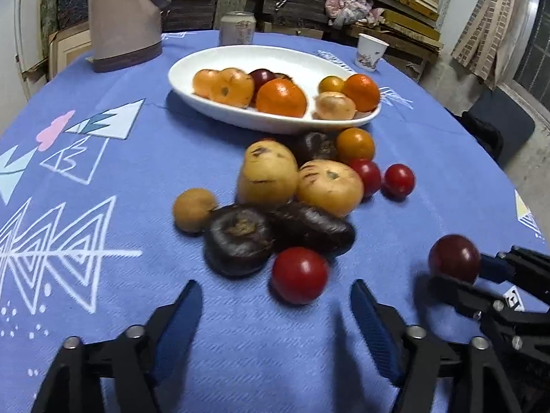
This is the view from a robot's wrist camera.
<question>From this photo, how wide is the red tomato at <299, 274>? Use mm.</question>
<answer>30 mm</answer>
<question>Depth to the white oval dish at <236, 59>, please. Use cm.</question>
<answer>30.9 cm</answer>
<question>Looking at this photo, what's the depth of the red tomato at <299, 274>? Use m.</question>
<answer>0.117 m</answer>
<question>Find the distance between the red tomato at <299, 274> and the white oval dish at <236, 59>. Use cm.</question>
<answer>34.1 cm</answer>
